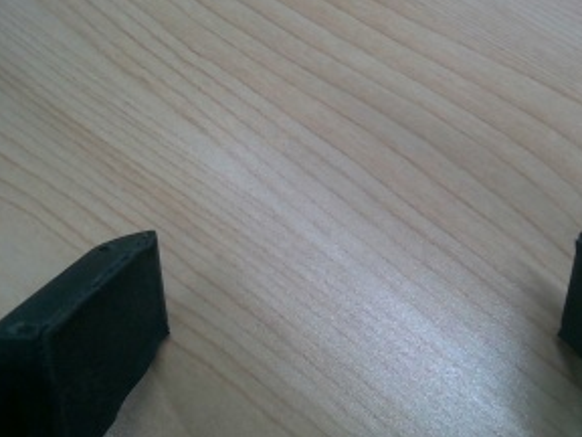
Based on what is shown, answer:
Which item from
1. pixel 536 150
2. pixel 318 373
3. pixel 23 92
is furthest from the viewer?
pixel 23 92

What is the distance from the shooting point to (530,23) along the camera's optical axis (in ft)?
0.460

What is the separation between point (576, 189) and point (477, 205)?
2.8cm

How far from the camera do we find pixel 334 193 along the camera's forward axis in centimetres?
11.5

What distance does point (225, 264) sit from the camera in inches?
4.27

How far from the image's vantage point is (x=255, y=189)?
0.118 meters

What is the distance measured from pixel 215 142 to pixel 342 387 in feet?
0.241

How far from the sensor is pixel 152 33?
0.148 m

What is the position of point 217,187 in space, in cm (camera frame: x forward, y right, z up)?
(11.9, -1.9, 0.8)

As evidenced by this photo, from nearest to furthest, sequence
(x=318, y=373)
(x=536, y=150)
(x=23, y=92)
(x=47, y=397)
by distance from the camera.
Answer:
(x=47, y=397) → (x=318, y=373) → (x=536, y=150) → (x=23, y=92)

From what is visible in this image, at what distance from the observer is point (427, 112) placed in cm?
12.6

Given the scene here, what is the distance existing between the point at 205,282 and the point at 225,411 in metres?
0.030

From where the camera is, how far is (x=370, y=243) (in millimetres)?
108

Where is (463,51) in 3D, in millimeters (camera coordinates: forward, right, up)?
(136, 55, 53)

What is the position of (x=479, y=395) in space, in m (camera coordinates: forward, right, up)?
(0.090, 0.040, -0.038)

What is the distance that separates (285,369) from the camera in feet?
0.315

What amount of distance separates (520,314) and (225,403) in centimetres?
6.9

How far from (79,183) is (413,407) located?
101 mm

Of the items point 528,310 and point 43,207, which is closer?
point 528,310

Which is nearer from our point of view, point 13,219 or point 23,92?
point 13,219

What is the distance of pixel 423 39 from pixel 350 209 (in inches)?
2.65

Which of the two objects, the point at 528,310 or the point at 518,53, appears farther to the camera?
the point at 518,53

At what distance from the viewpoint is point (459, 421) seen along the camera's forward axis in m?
0.088
